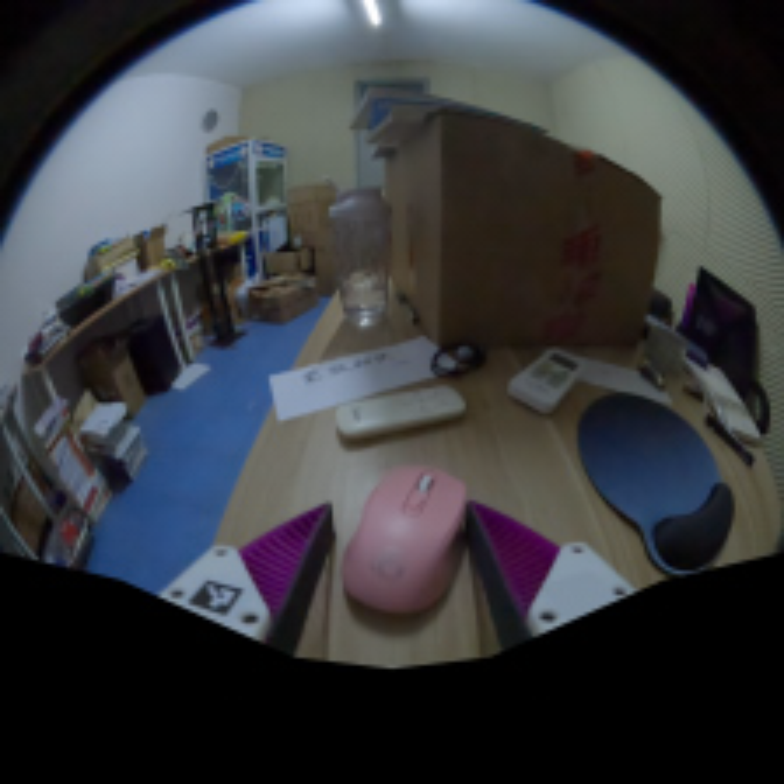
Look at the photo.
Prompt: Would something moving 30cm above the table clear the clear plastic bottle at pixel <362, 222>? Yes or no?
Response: yes

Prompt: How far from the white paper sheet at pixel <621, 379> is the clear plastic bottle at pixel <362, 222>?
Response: ~42.2cm

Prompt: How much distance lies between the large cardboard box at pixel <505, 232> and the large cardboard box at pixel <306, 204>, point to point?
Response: Close to 303.2cm.

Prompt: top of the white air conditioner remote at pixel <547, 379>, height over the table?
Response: Its top is 1.7cm up.

